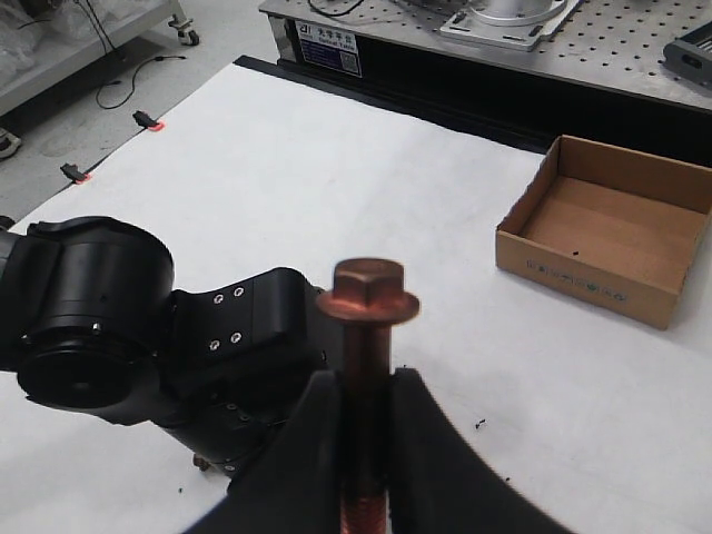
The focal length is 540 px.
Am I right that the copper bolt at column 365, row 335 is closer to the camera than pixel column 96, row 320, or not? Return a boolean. True
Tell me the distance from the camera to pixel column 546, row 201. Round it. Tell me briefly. Pixel column 546, row 201 sits about 56 cm away.
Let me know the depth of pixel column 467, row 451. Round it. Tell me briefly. It's about 8 cm away.
